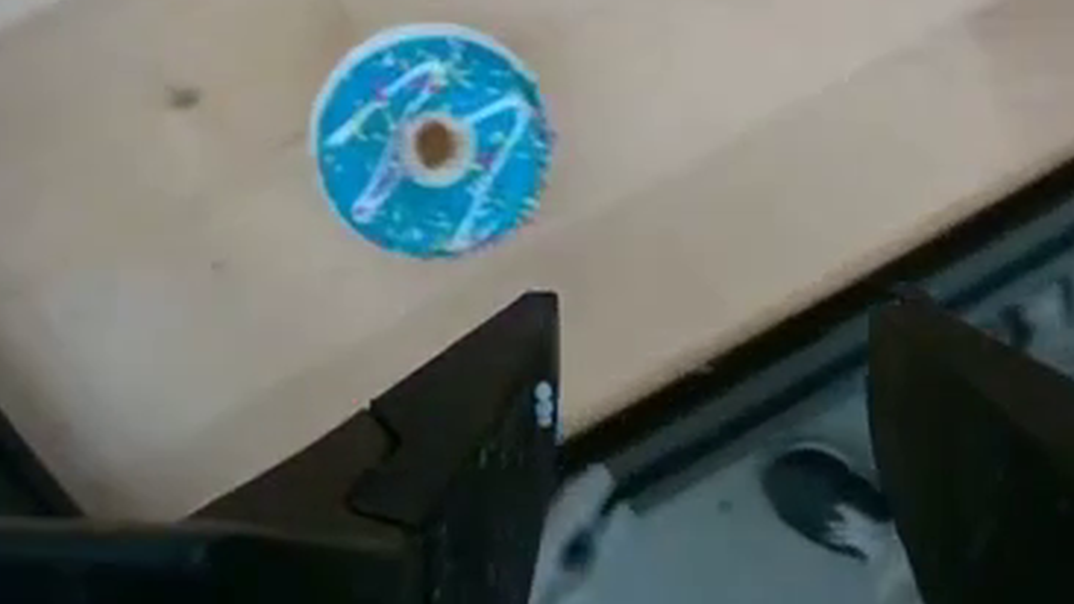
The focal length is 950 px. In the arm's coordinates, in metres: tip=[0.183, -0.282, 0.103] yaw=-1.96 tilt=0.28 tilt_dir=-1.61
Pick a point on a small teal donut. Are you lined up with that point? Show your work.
Small teal donut: pixel (426, 142)
Where the gripper would land: (530, 149)
Offset right in the picture ≈ -0.020 m
Offset up in the picture ≈ 0.002 m
Picture right, in the arm's axes = (cos(yaw), sin(yaw)) = (cos(-1.96), sin(-1.96)) = (-0.379, -0.925)
Picture up, in the arm's axes = (-sin(yaw), cos(yaw)) = (0.925, -0.379)
Move = offset right * picture right + offset up * picture up = -0.020 * (-0.379, -0.925) + 0.002 * (0.925, -0.379) = (0.009, 0.018) m
Goal = tip + move = (0.183, -0.282) + (0.009, 0.018) = (0.192, -0.264) m
Distance to move = sqrt(0.009^2 + 0.018^2) = 0.02012 m
Lined up (within 0.02 m)? 0.02012 >= 0.02, so no
